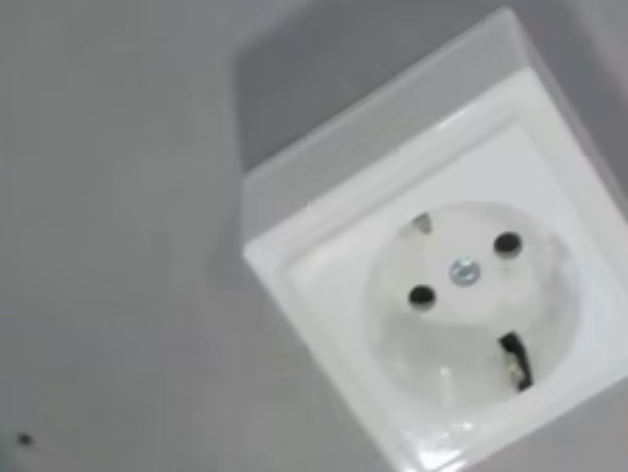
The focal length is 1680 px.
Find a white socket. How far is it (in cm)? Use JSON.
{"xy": [447, 247], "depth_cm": 31.7}
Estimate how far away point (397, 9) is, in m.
0.332
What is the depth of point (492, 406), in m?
0.316
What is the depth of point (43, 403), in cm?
37.0
